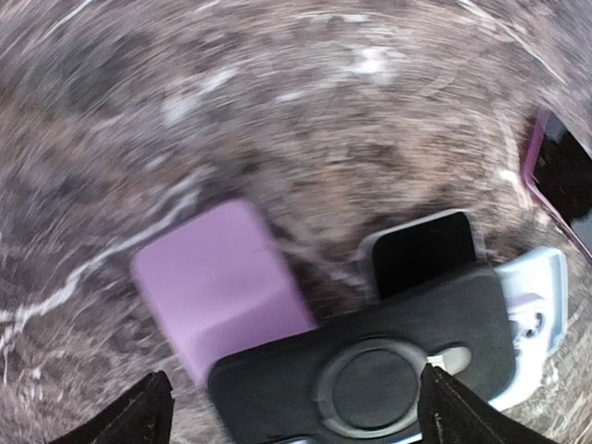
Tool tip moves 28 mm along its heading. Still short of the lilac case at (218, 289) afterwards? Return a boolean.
true
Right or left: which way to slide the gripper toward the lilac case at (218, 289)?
left
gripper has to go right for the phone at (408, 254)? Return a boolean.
true
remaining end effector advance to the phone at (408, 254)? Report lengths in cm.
approximately 7.4 cm
